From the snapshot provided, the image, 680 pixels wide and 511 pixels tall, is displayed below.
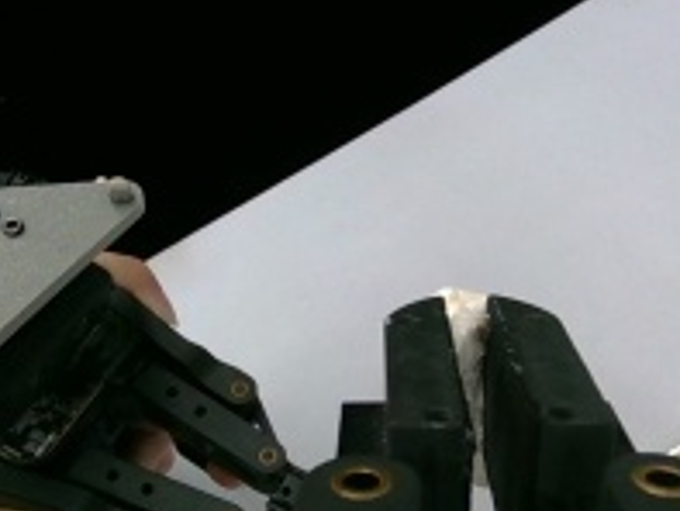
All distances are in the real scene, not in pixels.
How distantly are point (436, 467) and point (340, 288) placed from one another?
314 millimetres

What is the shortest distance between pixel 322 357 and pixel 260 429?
0.475ft

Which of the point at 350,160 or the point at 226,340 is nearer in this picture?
the point at 226,340

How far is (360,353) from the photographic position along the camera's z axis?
344 mm

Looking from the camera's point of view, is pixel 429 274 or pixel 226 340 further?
pixel 226 340

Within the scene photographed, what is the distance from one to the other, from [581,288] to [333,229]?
0.17 m

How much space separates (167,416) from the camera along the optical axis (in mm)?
204

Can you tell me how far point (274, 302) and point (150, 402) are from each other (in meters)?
0.21

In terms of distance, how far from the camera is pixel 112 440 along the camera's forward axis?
0.653 ft

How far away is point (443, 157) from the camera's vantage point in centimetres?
44.4

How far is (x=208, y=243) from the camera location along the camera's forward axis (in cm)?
49.8

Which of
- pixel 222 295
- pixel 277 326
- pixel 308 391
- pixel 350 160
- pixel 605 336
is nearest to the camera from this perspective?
pixel 605 336

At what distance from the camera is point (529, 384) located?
0.08m

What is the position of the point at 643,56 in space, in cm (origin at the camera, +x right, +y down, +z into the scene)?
(17.3, -11.3, 42.3)

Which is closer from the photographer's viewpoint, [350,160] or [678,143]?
[678,143]

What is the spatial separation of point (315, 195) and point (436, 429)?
407mm

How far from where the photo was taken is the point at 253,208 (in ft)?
1.66

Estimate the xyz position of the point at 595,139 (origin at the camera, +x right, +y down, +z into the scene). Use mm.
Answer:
(133, -60, 385)

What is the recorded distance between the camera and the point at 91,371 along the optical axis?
0.649 ft

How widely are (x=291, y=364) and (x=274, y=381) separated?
0.46 inches

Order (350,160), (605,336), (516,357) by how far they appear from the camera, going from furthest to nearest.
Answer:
(350,160) > (605,336) > (516,357)

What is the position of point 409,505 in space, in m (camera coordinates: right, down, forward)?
(0.006, 0.023, 0.066)

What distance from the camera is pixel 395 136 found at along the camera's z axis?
1.616ft
